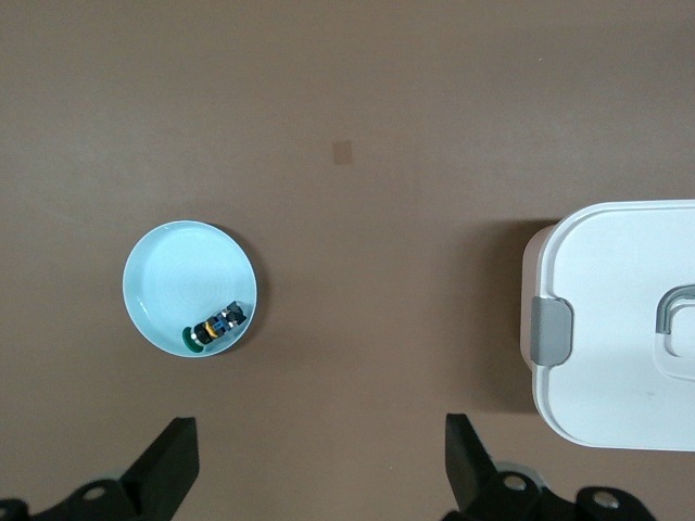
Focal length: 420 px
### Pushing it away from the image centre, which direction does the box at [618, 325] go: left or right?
right

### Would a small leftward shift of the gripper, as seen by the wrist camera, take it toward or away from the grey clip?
away from

